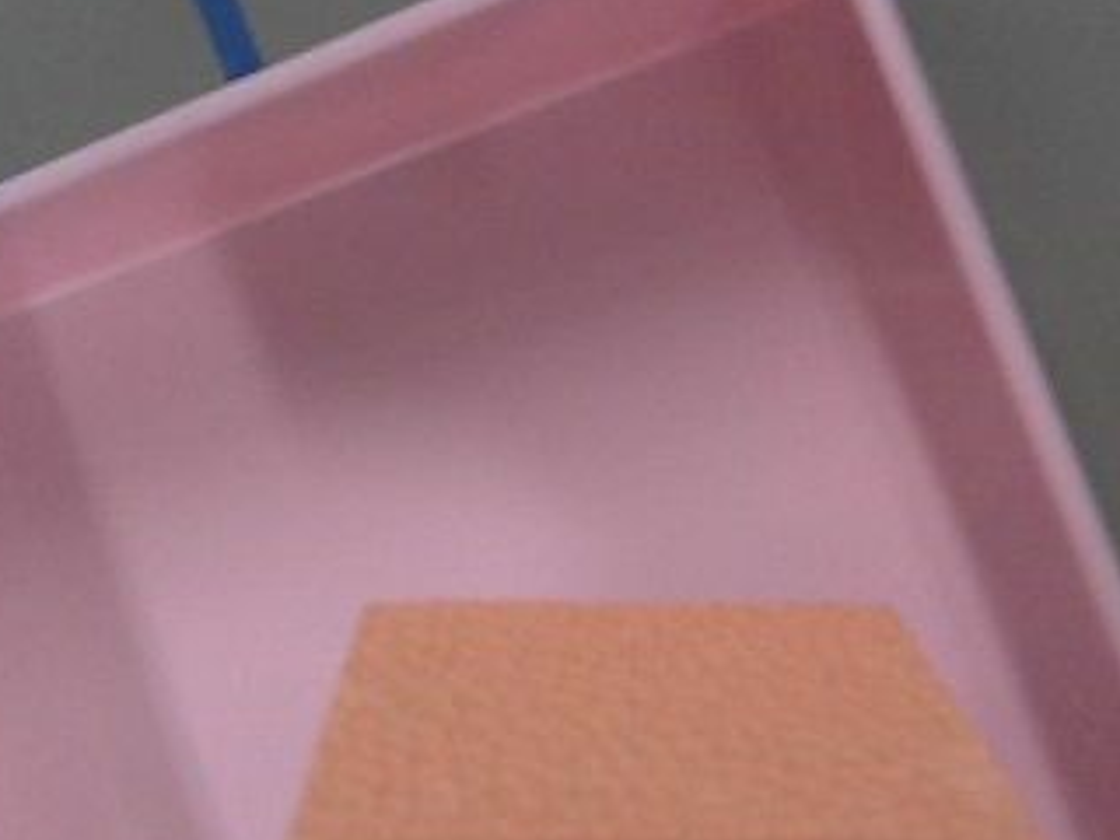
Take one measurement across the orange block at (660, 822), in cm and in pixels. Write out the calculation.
Real size: about 4.9 cm
Opposite edges: (299, 822), (1030, 822)
Apparent size = 1030 - 299 = 731 px
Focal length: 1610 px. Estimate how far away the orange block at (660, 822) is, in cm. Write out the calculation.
Distance from the camera = focal length * real size / apparent size = 1610 * 4.9 / 731 = 10.8 cm
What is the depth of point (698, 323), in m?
0.34
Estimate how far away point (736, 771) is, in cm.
11.3
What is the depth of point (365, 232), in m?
0.36
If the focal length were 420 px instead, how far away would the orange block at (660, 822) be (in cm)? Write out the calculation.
Distance from the camera = focal length * real size / apparent size = 420 * 4.9 / 731 = 2.8 cm
